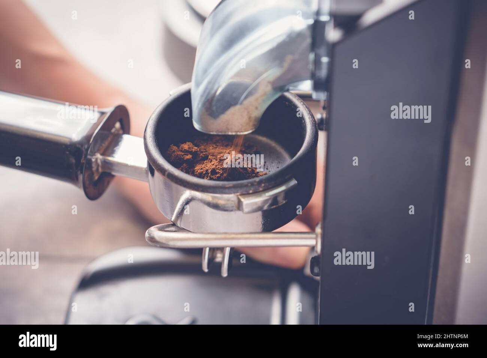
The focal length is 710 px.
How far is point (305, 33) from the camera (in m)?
0.27
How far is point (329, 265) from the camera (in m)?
0.32
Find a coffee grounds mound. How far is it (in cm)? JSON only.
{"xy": [212, 158], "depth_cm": 31.2}
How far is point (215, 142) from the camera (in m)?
0.32
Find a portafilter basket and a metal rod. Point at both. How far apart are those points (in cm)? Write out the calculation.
Portafilter basket: pixel (238, 196), depth ~ 27.8 cm
Metal rod: pixel (224, 239), depth ~ 29.4 cm
Gap in the image plane ~ 1.9 cm
Depth gap = 29.4 - 27.8 = 1.6 cm
Straight-line distance = sqrt(gap in the image plane**2 + depth gap**2) = sqrt(1.9**2 + 1.6**2) = 2.5 cm
